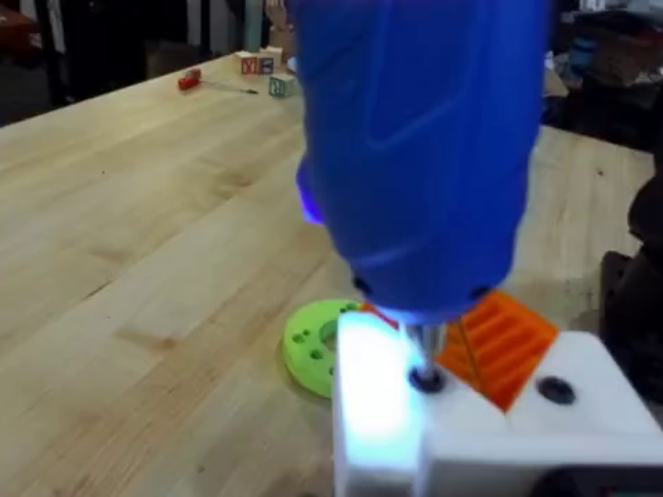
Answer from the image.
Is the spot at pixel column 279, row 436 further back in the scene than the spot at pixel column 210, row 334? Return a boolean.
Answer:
false
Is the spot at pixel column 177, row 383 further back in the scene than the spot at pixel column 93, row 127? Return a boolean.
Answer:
false
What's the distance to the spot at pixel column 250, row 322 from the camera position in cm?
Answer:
39.6 cm
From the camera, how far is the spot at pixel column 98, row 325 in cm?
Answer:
37.1 cm
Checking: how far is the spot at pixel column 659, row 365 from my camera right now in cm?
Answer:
38.8 cm
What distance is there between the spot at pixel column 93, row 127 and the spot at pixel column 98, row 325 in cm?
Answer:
36.7 cm
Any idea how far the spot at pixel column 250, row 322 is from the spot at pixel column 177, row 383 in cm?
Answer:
7.8 cm
